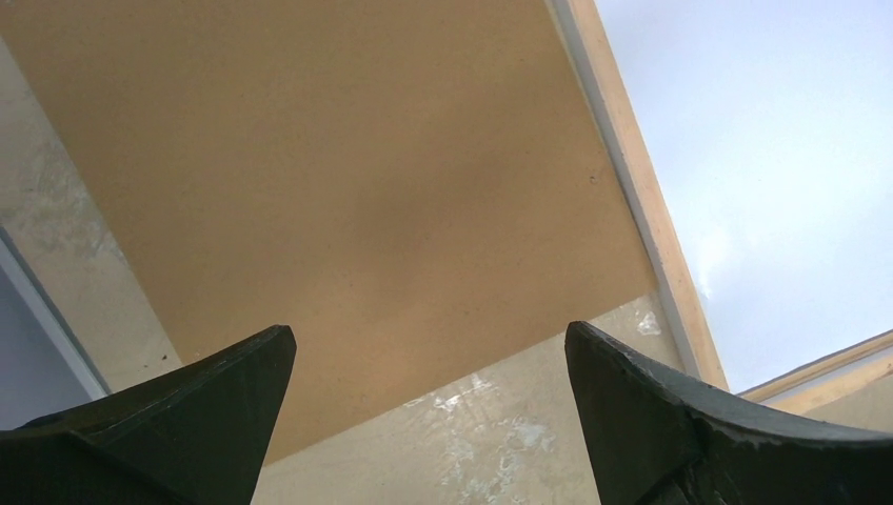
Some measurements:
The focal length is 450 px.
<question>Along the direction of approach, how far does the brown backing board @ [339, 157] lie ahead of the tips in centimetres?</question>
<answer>15.5</answer>
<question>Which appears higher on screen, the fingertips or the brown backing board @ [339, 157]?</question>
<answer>the brown backing board @ [339, 157]</answer>
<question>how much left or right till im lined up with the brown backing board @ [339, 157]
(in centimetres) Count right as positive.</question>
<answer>-6.3</answer>
